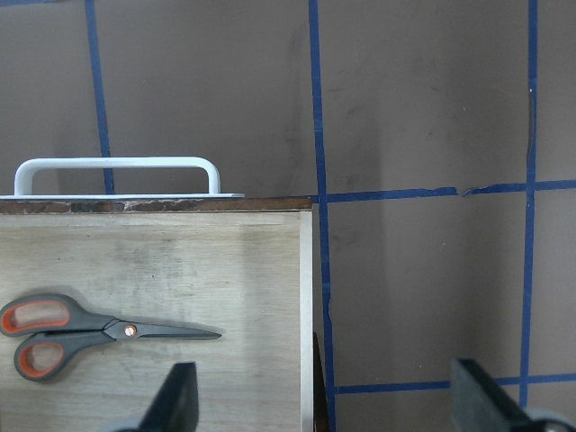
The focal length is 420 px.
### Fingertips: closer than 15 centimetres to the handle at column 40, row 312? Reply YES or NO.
NO

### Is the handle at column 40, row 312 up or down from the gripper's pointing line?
down

